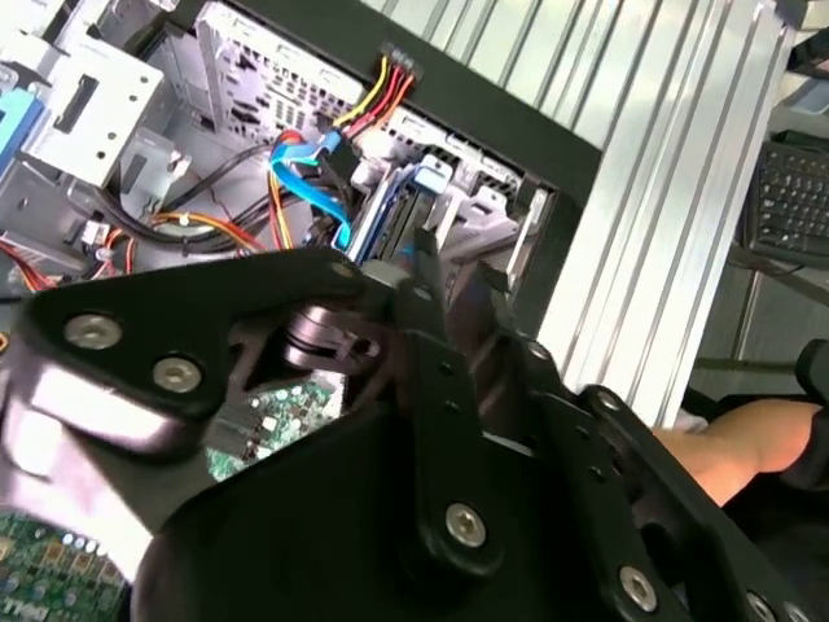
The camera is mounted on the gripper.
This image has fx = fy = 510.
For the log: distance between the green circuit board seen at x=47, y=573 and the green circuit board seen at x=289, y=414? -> 18.1 cm
